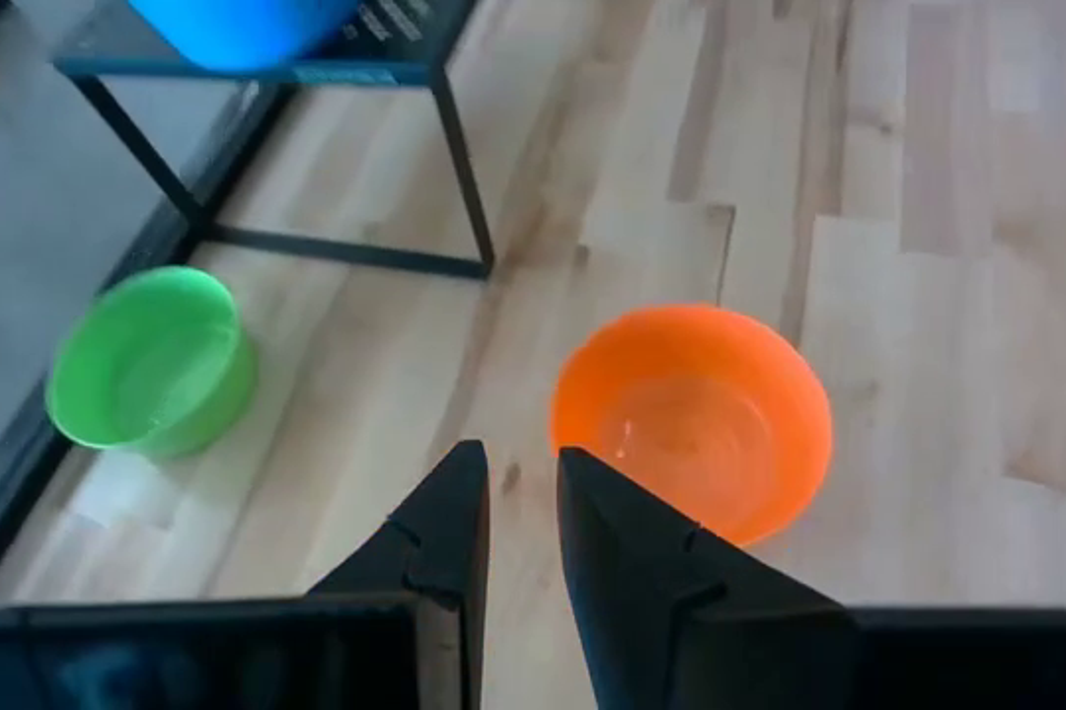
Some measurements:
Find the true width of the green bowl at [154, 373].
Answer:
118 millimeters
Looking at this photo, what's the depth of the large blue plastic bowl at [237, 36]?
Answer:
263 millimeters
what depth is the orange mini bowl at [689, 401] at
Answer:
329 millimeters
